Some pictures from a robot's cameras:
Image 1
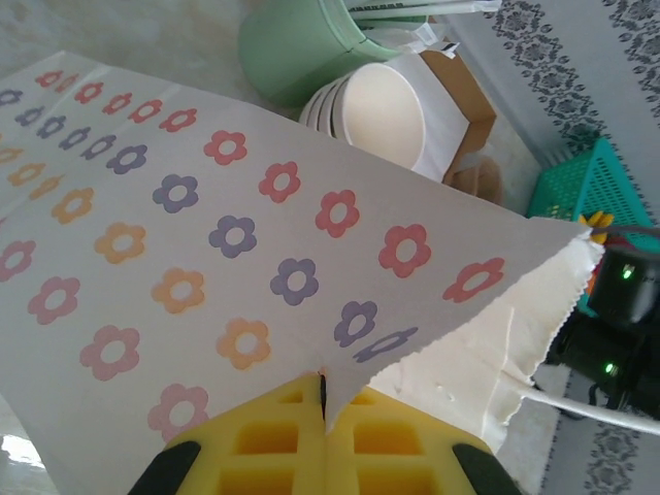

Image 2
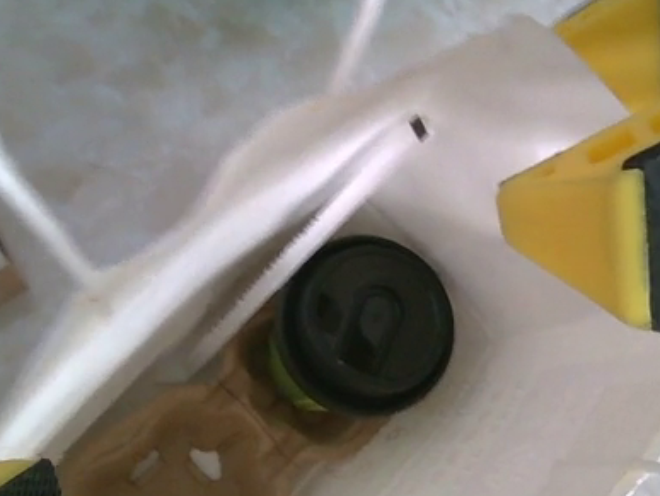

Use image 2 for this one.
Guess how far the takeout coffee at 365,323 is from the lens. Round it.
31 cm

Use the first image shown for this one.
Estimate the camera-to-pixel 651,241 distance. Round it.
80 cm

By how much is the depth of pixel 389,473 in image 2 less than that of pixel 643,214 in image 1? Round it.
44 cm

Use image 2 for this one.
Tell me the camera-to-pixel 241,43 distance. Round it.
48 cm

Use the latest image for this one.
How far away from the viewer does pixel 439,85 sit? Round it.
23 cm

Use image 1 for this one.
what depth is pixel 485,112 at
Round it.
57 cm

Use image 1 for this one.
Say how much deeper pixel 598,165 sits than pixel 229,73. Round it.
30 cm

